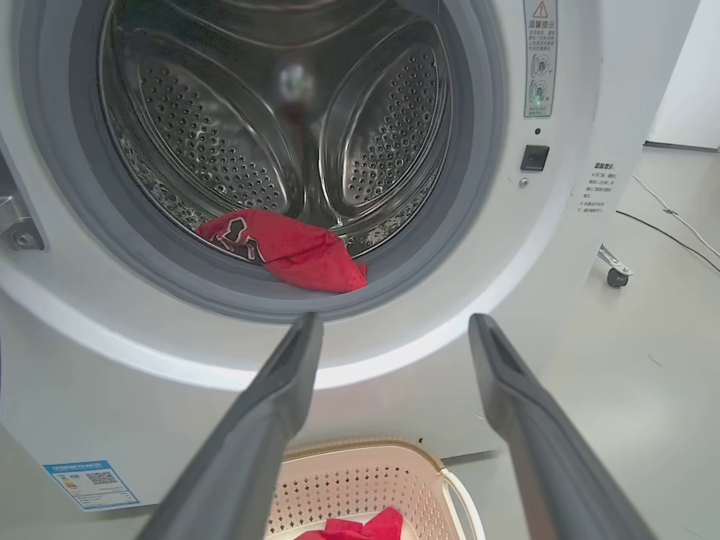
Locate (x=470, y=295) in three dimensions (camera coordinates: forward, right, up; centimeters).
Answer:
(35.9, 11.2, -2.7)

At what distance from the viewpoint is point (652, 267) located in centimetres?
108.0

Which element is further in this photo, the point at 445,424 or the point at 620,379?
the point at 620,379

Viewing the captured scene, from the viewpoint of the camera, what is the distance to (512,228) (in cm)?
32.4

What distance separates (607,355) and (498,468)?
420mm

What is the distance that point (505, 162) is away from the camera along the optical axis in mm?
291

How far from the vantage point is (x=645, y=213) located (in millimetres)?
1477

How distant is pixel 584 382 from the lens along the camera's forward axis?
0.674 metres

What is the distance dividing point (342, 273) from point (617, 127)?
0.261 meters

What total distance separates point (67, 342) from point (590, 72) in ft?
1.480

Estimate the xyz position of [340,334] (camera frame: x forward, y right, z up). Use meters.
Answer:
(0.367, -0.019, -0.066)

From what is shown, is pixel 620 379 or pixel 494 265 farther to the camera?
pixel 620 379

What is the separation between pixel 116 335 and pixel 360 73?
1.495ft

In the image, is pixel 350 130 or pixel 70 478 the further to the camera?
pixel 350 130

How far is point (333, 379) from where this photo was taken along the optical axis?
0.379 metres

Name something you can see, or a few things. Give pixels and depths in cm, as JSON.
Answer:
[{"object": "steel drum", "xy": [223, 135], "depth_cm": 59.0}]

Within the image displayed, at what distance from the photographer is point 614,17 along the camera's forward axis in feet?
0.741

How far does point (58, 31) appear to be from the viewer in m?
0.221
